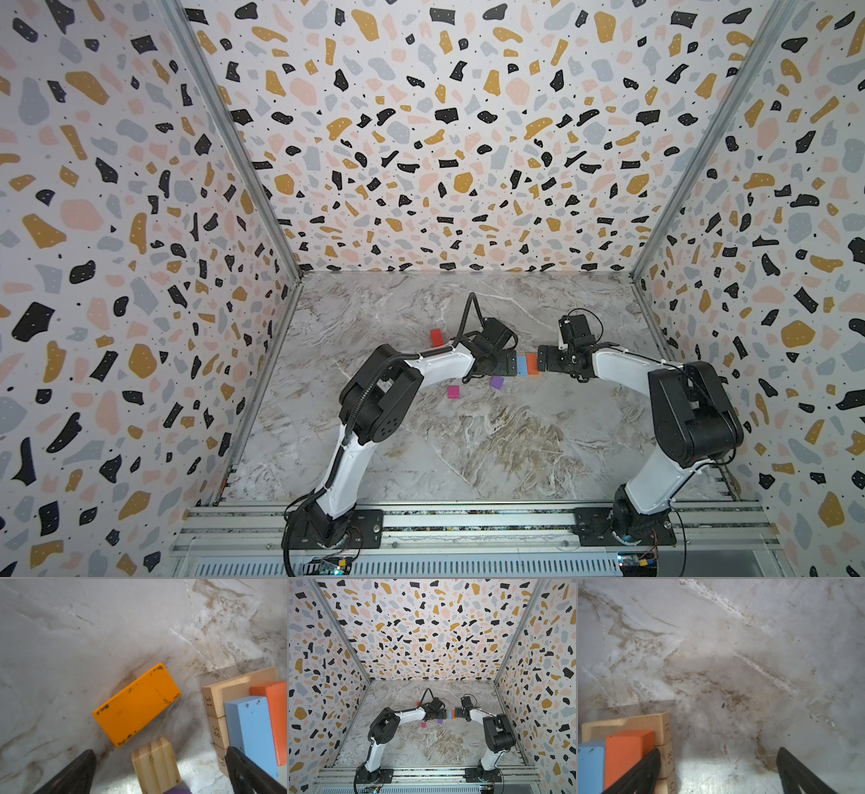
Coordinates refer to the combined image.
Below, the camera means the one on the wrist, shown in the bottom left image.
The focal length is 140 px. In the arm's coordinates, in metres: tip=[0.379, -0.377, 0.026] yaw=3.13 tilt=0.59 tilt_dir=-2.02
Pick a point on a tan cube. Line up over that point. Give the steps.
Tan cube: at (156, 766)
Spot straight below the gripper: (159, 756)
Gap right in the picture ≈ -0.002 m
Gap up in the picture ≈ -0.006 m
Picture right, in the arm's axes = (cos(yaw), sin(yaw)) = (cos(3.13), sin(3.13)) = (-1.000, 0.012)
Picture up, in the arm's axes = (-sin(yaw), cos(yaw)) = (-0.012, -1.000)
Move = gap right · picture right + gap up · picture up = -0.002 · (-1.000, 0.012) + (-0.006) · (-0.012, -1.000) = (0.002, 0.006) m
New position = tip + move = (0.379, -0.377) + (0.002, 0.006) = (0.381, -0.371) m
Length of the move = √(0.002² + 0.006²) = 0.006 m
Lined up already (within 0.02 m)? 0.006 < 0.02, so yes
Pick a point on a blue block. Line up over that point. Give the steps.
Blue block: at (251, 731)
Spot straight below the gripper: (159, 756)
Gap right in the picture ≈ 0.067 m
Gap up in the picture ≈ 0.016 m
Picture right, in the arm's axes = (cos(yaw), sin(yaw)) = (cos(3.13), sin(3.13)) = (-1.000, 0.012)
Picture up, in the arm's axes = (-sin(yaw), cos(yaw)) = (-0.012, -1.000)
Move = gap right · picture right + gap up · picture up = 0.067 · (-1.000, 0.012) + 0.016 · (-0.012, -1.000) = (-0.067, -0.015) m
New position = tip + move = (0.379, -0.377) + (-0.067, -0.015) = (0.312, -0.392) m
Length of the move = √((-0.067)² + (-0.015)²) = 0.069 m
Lined up already (within 0.02 m)? 0.069 ≥ 0.02, so no
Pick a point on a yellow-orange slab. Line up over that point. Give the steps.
Yellow-orange slab: at (137, 704)
Spot straight below the gripper: (159, 756)
Gap right in the picture ≈ -0.016 m
Gap up in the picture ≈ 0.035 m
Picture right, in the arm's axes = (cos(yaw), sin(yaw)) = (cos(3.13), sin(3.13)) = (-1.000, 0.012)
Picture up, in the arm's axes = (-sin(yaw), cos(yaw)) = (-0.012, -1.000)
Move = gap right · picture right + gap up · picture up = -0.016 · (-1.000, 0.012) + 0.035 · (-0.012, -1.000) = (0.016, -0.035) m
New position = tip + move = (0.379, -0.377) + (0.016, -0.035) = (0.395, -0.412) m
Length of the move = √(0.016² + (-0.035)²) = 0.038 m
Lined up already (within 0.02 m)? 0.038 ≥ 0.02, so no
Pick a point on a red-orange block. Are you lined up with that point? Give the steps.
Red-orange block: at (282, 720)
Spot straight below the gripper: (159, 756)
Gap right in the picture ≈ 0.098 m
Gap up in the picture ≈ 0.021 m
Picture right, in the arm's axes = (cos(yaw), sin(yaw)) = (cos(3.13), sin(3.13)) = (-1.000, 0.012)
Picture up, in the arm's axes = (-sin(yaw), cos(yaw)) = (-0.012, -1.000)
Move = gap right · picture right + gap up · picture up = 0.098 · (-1.000, 0.012) + 0.021 · (-0.012, -1.000) = (-0.098, -0.020) m
New position = tip + move = (0.379, -0.377) + (-0.098, -0.020) = (0.281, -0.397) m
Length of the move = √((-0.098)² + (-0.020)²) = 0.100 m
Lined up (within 0.02 m)? 0.100 ≥ 0.02, so no
